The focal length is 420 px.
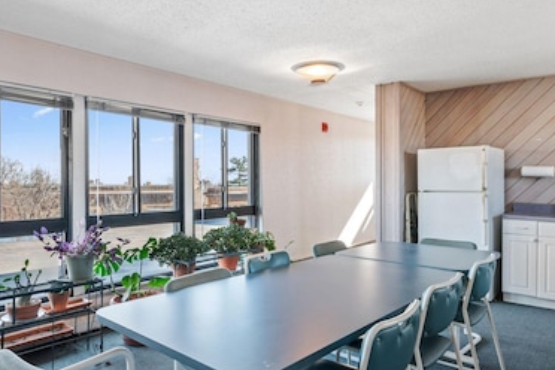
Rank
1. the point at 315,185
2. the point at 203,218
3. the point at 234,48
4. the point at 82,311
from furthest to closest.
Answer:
the point at 315,185 > the point at 203,218 > the point at 234,48 > the point at 82,311

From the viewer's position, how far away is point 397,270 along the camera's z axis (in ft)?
8.43

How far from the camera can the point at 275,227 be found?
5375 millimetres

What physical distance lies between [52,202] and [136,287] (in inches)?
39.0

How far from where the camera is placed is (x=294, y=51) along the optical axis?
3.58 m

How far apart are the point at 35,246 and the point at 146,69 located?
1892 mm

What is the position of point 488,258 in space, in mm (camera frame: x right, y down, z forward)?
(1337, 474, 2762)

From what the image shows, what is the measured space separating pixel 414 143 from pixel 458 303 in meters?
3.30

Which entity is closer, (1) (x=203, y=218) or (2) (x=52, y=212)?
(2) (x=52, y=212)

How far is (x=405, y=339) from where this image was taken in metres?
1.54

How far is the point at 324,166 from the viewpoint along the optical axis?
6350 mm

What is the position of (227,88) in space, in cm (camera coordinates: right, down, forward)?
(-59, -110, 477)

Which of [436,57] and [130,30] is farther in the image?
[436,57]

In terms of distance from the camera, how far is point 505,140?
5017 millimetres

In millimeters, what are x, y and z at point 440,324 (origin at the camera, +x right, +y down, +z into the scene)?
(763, 660, 2022)

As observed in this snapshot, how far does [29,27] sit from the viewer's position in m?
2.90

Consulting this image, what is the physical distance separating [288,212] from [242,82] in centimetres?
188

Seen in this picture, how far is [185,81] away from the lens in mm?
4296

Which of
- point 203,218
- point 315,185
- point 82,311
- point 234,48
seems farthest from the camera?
point 315,185

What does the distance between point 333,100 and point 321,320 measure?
4452mm

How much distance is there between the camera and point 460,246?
3.50 metres

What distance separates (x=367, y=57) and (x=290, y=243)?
2693 mm
